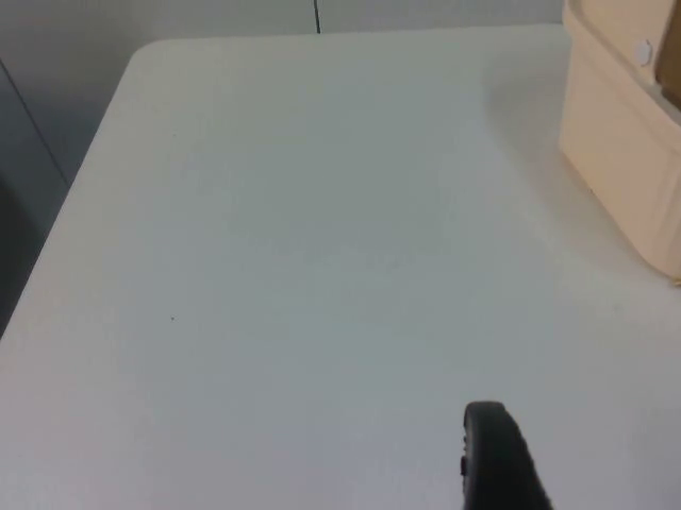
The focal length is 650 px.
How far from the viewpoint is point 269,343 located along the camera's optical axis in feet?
1.516

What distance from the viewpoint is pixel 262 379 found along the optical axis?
0.442 meters

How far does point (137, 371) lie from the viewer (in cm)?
45.2

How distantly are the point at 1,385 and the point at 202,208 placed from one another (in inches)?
8.15

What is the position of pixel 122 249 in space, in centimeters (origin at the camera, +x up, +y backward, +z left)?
(1.5, -53.6, 18.1)

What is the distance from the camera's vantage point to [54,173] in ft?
3.089

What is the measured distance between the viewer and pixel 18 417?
43.3cm

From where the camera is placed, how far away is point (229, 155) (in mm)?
615

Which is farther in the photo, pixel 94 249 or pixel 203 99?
pixel 203 99

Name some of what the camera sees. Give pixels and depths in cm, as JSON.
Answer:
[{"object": "box", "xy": [623, 149], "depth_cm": 48.5}]

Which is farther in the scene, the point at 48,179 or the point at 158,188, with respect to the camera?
the point at 48,179

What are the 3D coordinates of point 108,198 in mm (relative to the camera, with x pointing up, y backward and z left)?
(61, -582, 210)

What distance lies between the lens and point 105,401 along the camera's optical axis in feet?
1.436

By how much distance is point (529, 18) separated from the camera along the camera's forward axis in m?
0.740

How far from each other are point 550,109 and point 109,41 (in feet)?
1.692

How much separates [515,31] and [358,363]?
476mm

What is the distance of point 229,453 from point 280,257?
168 millimetres

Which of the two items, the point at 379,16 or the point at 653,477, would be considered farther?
the point at 379,16
